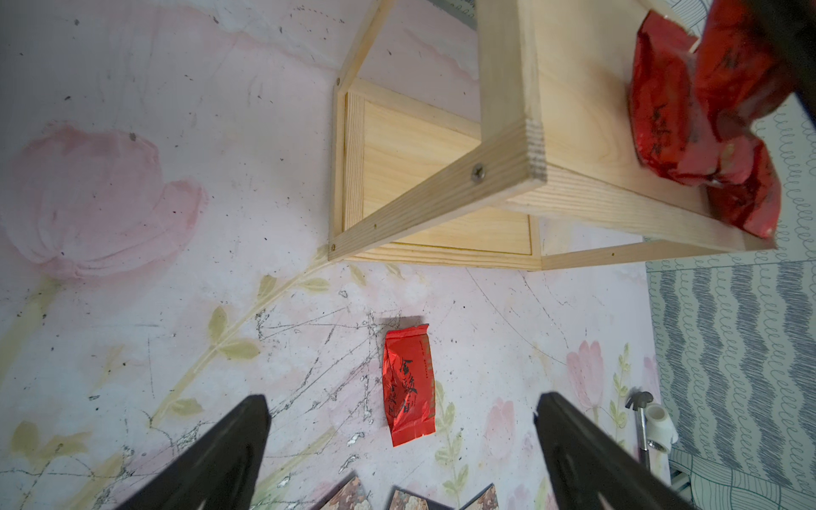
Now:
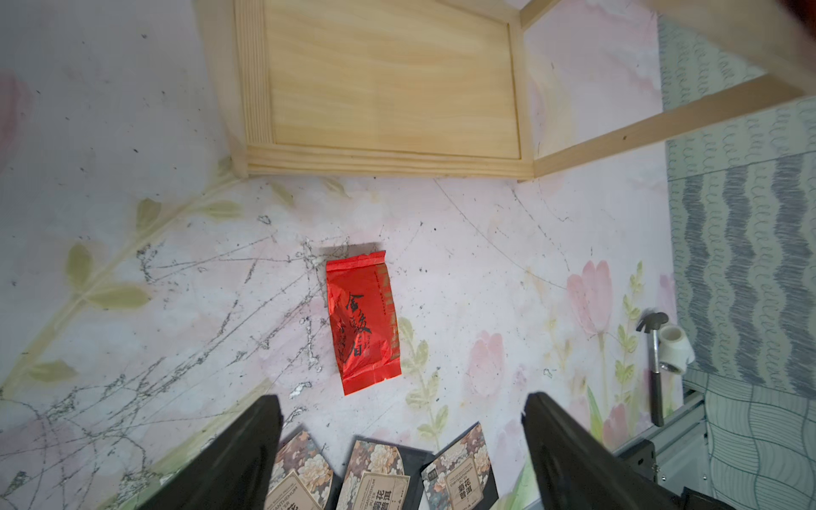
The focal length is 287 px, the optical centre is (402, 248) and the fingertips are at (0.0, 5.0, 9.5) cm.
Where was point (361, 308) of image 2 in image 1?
[411, 371]
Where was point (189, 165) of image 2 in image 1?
[298, 250]
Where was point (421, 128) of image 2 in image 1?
[461, 230]
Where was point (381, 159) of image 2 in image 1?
[432, 252]
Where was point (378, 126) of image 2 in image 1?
[431, 227]
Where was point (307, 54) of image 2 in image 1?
[387, 176]
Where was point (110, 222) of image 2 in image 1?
[242, 291]
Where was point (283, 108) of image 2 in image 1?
[369, 213]
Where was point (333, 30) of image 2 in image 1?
[406, 159]
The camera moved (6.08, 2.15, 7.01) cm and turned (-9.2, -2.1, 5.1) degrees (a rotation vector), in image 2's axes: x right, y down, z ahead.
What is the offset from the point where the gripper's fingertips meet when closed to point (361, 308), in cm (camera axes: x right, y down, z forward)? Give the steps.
Same point in image 1: (411, 371)
Lens distortion: small
Without the rotation = (411, 371) rotated by (9.2, 2.1, -5.1) degrees = (429, 318)
Shift in x = 429 − 361 = 68 px
Pixels from centre = 429 − 402 = 27 px
Depth = (focal length × move right − pixels from centre × move ahead) ÷ shift = (287 × 6.08 − 27 × 7.01) ÷ 68 = (1744.96 − 189.27) ÷ 68 = 1555.69 ÷ 68 = 22.9 cm
Right of the camera ≈ -3.3 cm
Down from the camera ≈ 4.4 cm
From the fingertips = (right, down, depth) − fingertips = (-3.3, 4.4, 22.9) − (0.0, 5.0, 9.5) = (-3.3, -0.6, 13.4) cm
Between the fingers? no
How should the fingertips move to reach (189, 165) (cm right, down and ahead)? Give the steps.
Same point in image 1: (298, 250)
Lens distortion: small
Without the rotation = (298, 250) rotated by (9.2, 2.1, -5.1) degrees = (307, 213)
Shift in x = 307 − 189 = 118 px
Pixels from centre = 307 − 402 = -95 px
Depth = (focal length × move right − pixels from centre × move ahead) ÷ shift = (287 × 6.08 − (-95) × 7.01) ÷ 118 = (1744.96 − (-665.95)) ÷ 118 = 2410.91 ÷ 118 = 20.4 cm
Right of the camera ≈ -15.2 cm
Down from the camera ≈ -5.5 cm
From the fingertips = (right, down, depth) − fingertips = (-15.2, -5.5, 20.4) − (0.0, 5.0, 9.5) = (-15.2, -10.5, 10.9) cm
Between the fingers? no
